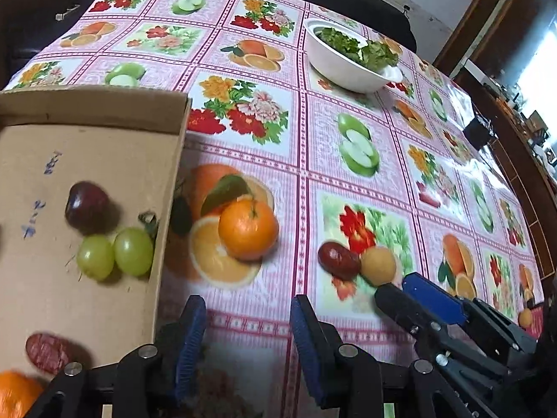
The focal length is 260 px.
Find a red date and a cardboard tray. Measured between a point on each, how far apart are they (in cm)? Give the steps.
Red date: at (338, 261), depth ~ 15.5 cm
Cardboard tray: at (130, 160), depth ~ 16.3 cm
Difference in the image plane ~ 15.5 cm
Depth difference = 16.3 - 15.5 = 0.8 cm
Total distance = sqrt(difference in the image plane**2 + depth difference**2) = sqrt(15.5**2 + 0.8**2) = 15.5 cm
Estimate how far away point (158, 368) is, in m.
0.072
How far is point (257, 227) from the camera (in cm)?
13.8
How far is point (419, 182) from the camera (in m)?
0.238
